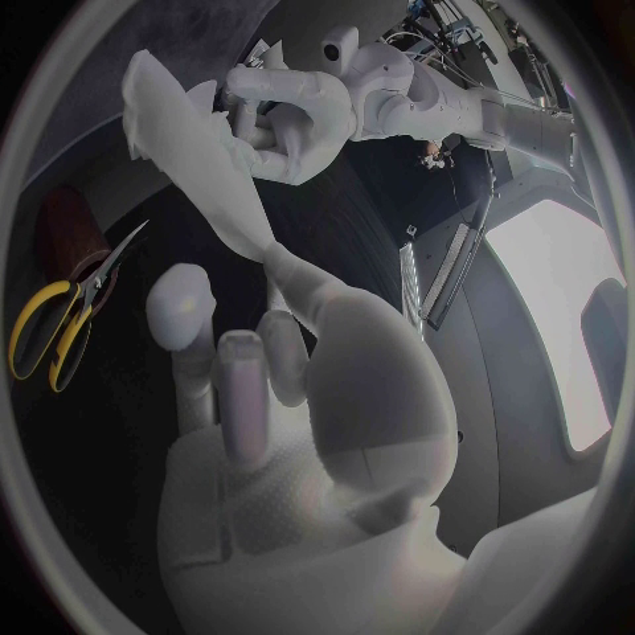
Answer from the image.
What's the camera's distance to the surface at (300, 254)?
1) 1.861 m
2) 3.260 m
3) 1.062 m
3) 1.062 m
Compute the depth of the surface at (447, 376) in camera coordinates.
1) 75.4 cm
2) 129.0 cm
2) 129.0 cm
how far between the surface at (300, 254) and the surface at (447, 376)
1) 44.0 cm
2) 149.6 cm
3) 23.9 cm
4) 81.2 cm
2) 149.6 cm
